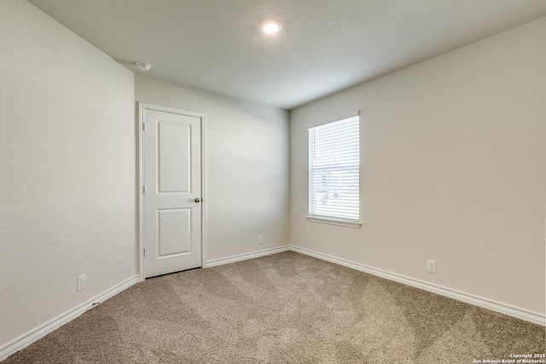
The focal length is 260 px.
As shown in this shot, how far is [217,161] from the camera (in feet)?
12.2

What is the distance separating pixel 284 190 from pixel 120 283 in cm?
268

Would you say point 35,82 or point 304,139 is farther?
point 304,139

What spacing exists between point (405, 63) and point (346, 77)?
64cm

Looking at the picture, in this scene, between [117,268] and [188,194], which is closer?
[117,268]

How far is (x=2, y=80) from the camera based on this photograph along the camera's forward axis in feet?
5.78

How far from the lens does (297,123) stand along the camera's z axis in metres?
4.43

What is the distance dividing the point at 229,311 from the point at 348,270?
174 cm

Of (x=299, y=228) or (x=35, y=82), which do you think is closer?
(x=35, y=82)

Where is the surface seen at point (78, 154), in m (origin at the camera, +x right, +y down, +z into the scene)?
(-1.73, -0.24, 2.33)

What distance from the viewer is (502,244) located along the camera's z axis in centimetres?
226

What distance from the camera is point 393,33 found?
89.5 inches

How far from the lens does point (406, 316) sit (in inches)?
87.0

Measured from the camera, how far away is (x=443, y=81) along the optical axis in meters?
2.64

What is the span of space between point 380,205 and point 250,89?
228cm

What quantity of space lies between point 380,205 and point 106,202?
3.04m

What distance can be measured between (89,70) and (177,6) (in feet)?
3.81

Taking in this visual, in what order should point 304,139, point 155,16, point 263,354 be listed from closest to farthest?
point 263,354 → point 155,16 → point 304,139

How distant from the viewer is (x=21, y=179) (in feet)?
6.13

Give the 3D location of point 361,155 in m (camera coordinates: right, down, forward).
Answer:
(1.15, -0.34, 3.41)

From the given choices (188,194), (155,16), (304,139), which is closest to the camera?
(155,16)

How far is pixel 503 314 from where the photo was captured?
221 centimetres

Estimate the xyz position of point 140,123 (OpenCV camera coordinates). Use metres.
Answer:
(-1.58, -0.70, 3.11)
